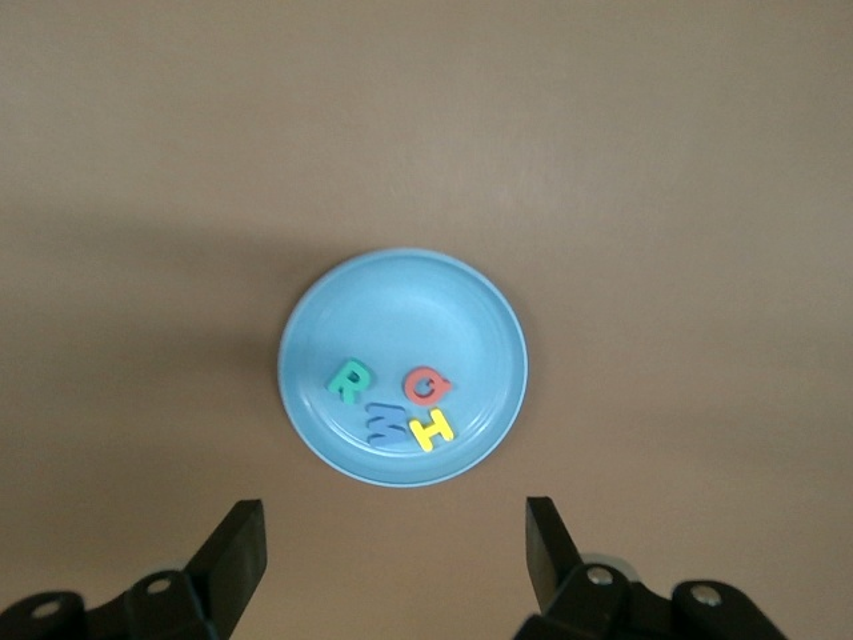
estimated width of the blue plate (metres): 0.197
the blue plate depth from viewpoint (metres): 0.431
